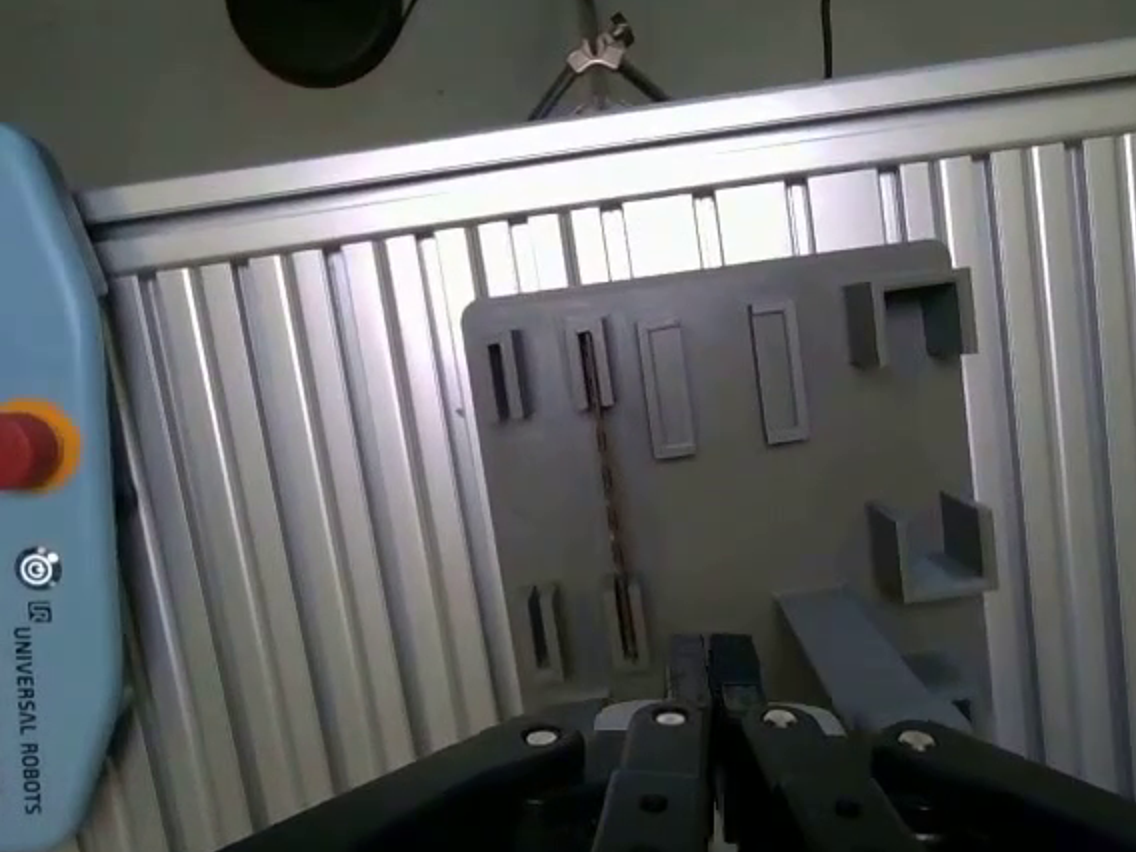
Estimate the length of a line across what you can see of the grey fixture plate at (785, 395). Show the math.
Actual size ≈ 20.6 cm
Opposite edges: (498, 544), (971, 481)
Apparent size = √((971 − 498)² + (544 − 481)²) = 477 px
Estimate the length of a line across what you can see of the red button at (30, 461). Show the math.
Actual size ≈ 2.8 cm
Opposite edges: (30, 489), (31, 415)
Apparent size = √((31 − 30)² + (489 − 415)²) = 74 px
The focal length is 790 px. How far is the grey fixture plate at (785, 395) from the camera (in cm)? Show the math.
Distance = focal length × actual size / apparent size = 790 × 20.6 / 477 = 34.1 cm
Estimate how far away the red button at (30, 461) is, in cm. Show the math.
Distance = focal length × actual size / apparent size = 790 × 2.8 / 74 = 29.9 cm
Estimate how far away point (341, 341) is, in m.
0.338
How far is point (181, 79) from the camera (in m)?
1.107
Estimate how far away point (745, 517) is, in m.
0.339
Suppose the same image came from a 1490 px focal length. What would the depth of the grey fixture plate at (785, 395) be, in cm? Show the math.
Distance = focal length × actual size / apparent size = 1490 × 20.6 / 477 = 64.3 cm
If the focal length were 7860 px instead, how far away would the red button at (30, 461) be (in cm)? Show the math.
Distance = focal length × actual size / apparent size = 7860 × 2.8 / 74 = 297.4 cm
